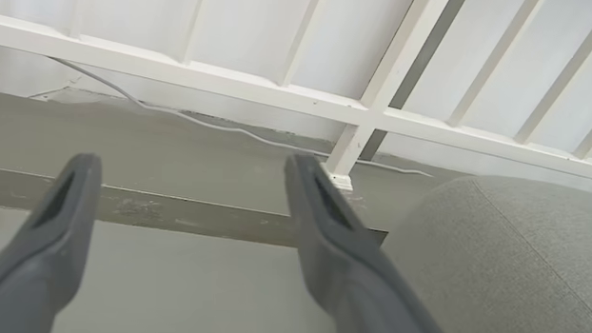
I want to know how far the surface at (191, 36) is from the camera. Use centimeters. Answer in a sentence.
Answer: Relative to the camera, the surface at (191, 36) sits at a depth of 75.5 centimetres.
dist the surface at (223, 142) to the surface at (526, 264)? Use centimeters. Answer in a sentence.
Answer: The distance of the surface at (223, 142) from the surface at (526, 264) is about 58.9 centimetres.
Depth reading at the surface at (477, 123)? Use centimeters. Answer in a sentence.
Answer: The photo places the surface at (477, 123) at a depth of 117.9 centimetres.
